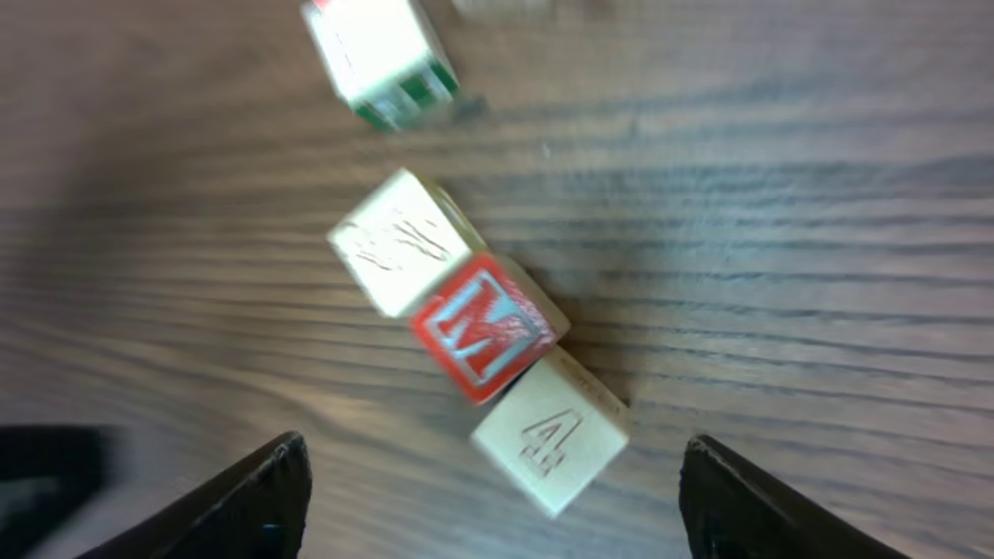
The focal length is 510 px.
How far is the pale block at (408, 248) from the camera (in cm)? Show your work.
Physical span ≈ 3.2 cm
Edge pixels: (365, 199), (439, 283)
Apparent span = √((439 - 365)² + (283 - 199)²) = 112 px
Distance from the camera = focal length × physical span / apparent span = 510 × 3.2 / 112 = 14.6 cm
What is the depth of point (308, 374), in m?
0.179
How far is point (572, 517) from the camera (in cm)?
15.6
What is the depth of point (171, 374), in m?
0.194
